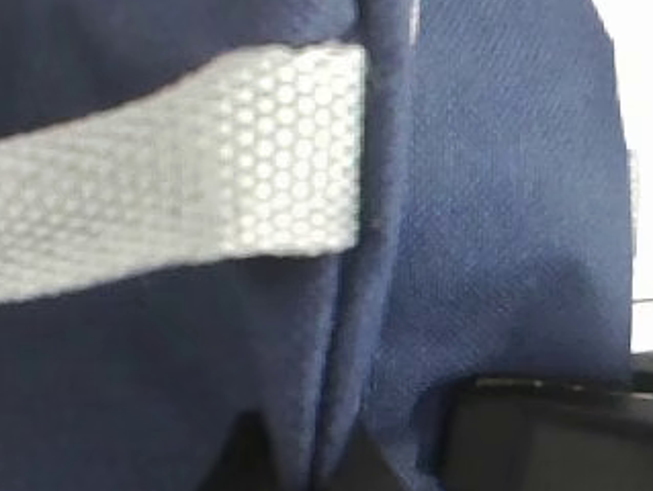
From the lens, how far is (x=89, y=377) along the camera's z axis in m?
0.13

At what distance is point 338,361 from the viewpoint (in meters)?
0.10

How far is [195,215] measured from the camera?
0.325 feet

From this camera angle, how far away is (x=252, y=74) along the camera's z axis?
96 millimetres

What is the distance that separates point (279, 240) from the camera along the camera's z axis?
0.10 m

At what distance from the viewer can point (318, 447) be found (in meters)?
0.10

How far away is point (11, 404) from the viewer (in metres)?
0.13

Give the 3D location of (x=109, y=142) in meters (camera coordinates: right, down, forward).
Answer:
(-0.022, -0.010, 0.101)

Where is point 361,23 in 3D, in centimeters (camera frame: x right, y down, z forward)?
(0.3, -2.2, 10.0)

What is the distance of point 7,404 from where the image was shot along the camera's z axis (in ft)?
0.43

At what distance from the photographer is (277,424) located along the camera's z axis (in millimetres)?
104

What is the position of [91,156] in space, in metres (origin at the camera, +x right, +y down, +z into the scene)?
(-0.024, -0.009, 0.102)
